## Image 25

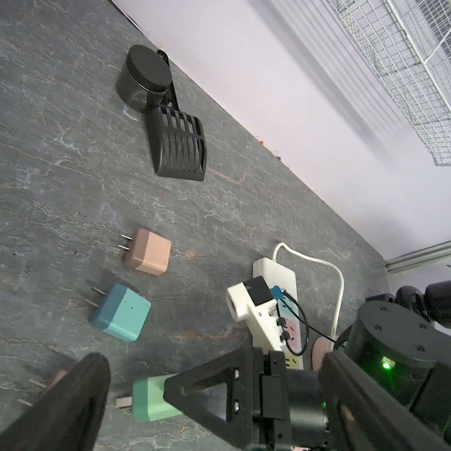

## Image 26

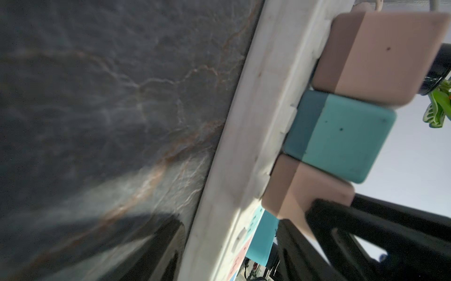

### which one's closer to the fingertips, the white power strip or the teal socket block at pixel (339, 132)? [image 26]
the teal socket block

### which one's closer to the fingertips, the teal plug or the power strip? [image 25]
the teal plug

